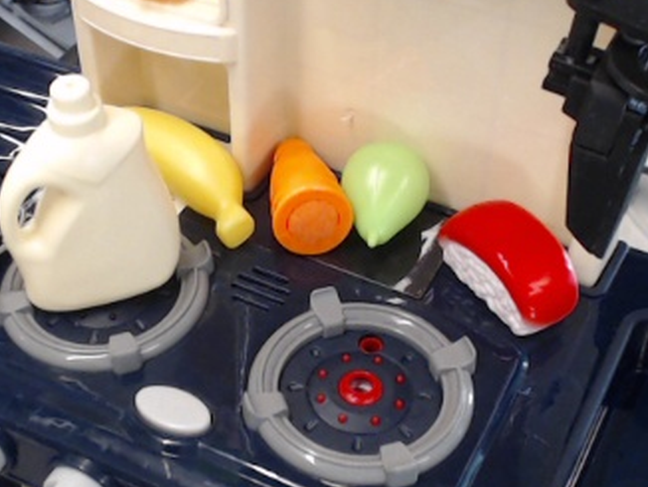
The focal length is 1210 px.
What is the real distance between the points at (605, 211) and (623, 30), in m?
0.048
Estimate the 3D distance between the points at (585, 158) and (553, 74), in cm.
2.1
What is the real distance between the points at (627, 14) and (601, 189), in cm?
4.4
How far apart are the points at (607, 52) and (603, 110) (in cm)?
1.3
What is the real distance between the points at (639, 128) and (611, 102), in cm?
1.0
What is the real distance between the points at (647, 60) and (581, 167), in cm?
2.9
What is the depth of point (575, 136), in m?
0.287
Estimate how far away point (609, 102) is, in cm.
27.5
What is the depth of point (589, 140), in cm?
28.5
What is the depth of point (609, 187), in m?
0.292
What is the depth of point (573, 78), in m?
0.287
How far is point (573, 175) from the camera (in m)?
0.295
